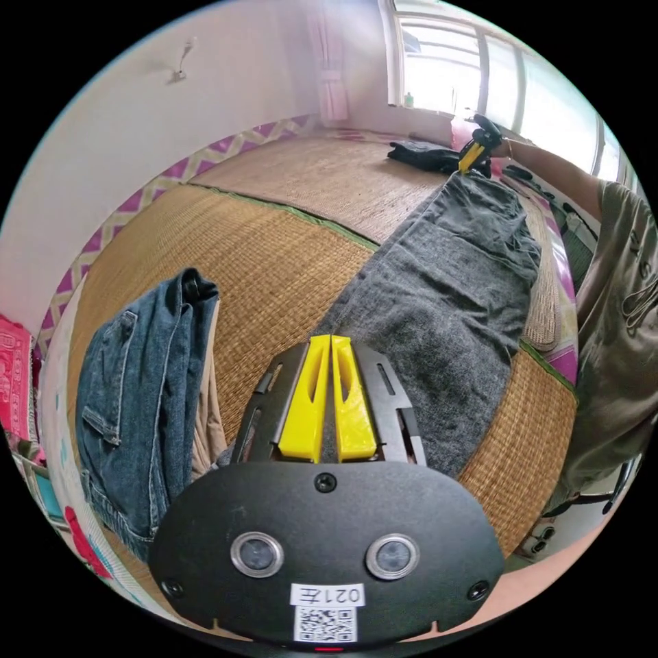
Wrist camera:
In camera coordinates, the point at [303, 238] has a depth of 44.3cm.
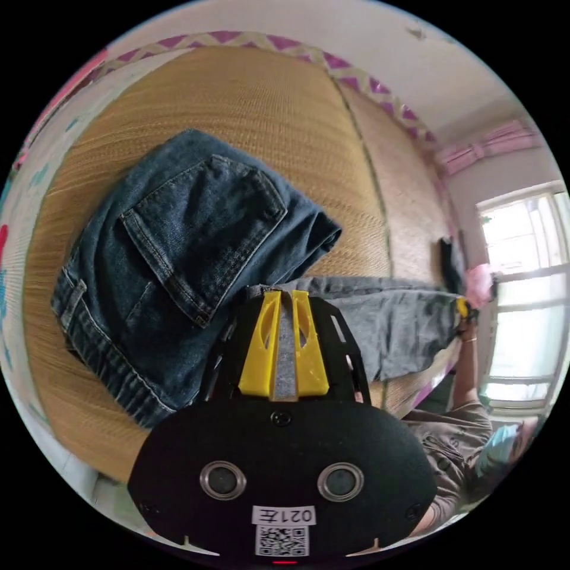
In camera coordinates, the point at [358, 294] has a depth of 52.2cm.
